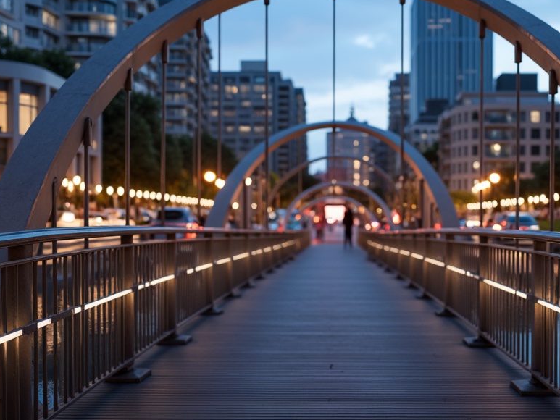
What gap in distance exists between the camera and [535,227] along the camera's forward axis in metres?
37.1

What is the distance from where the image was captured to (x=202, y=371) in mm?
6393

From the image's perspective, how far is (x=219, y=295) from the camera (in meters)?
12.1

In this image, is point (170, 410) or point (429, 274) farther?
point (429, 274)

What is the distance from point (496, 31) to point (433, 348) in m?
5.12

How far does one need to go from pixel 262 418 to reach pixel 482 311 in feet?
11.0

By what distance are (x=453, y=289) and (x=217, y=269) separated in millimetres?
3628

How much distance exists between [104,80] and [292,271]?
576 inches

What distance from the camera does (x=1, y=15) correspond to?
52464 millimetres

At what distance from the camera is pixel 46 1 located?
71.7 meters

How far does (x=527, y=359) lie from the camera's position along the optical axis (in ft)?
19.1

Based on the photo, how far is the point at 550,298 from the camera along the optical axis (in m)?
5.19

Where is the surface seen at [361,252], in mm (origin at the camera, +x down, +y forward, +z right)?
(2089, 40545, 4036)

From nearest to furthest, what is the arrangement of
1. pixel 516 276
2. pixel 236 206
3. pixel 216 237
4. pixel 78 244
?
pixel 516 276 < pixel 216 237 < pixel 78 244 < pixel 236 206

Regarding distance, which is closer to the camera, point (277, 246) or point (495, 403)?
point (495, 403)

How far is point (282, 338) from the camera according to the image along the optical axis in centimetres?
833

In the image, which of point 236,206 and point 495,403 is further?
point 236,206

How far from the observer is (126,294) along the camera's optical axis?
19.8ft

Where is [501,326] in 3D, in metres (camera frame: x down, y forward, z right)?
(0.96, 6.69, 1.82)

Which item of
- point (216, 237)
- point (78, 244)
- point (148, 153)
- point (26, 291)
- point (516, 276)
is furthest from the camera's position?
point (148, 153)

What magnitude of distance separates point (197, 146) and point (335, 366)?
15.7 ft

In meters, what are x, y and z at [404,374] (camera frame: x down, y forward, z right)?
(1.25, 6.24, 0.95)

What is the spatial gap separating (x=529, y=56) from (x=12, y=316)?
7.24 m
